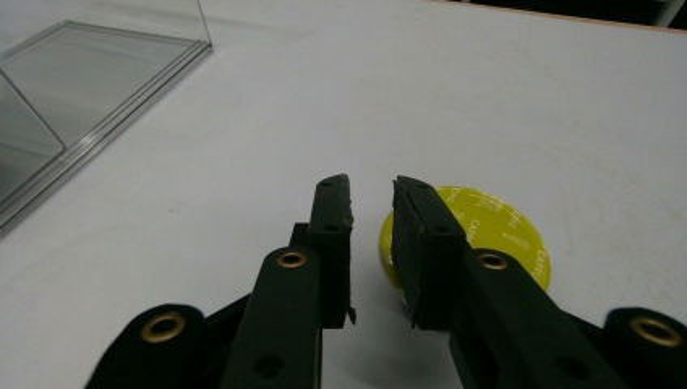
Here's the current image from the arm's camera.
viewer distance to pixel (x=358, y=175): 0.185 meters
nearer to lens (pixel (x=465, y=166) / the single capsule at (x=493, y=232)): The single capsule at (x=493, y=232)
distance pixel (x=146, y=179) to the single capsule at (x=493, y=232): 0.171 meters
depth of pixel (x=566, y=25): 0.292 meters
